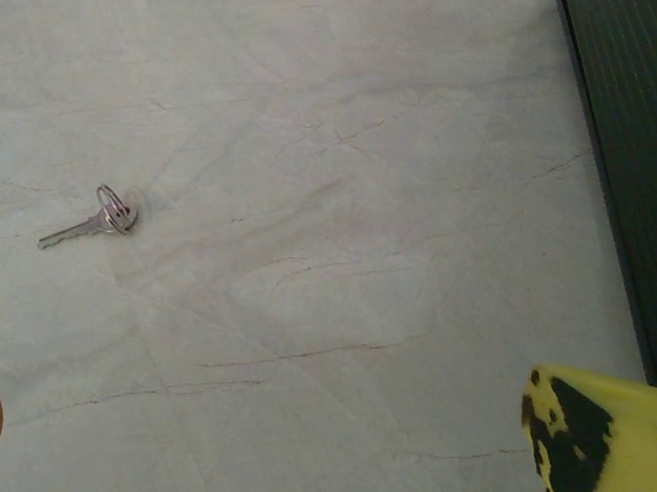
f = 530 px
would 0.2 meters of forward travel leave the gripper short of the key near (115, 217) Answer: No.
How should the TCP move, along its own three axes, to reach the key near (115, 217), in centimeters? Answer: 5.6 centimeters left, 2.7 centimeters down, 11.5 centimeters forward.
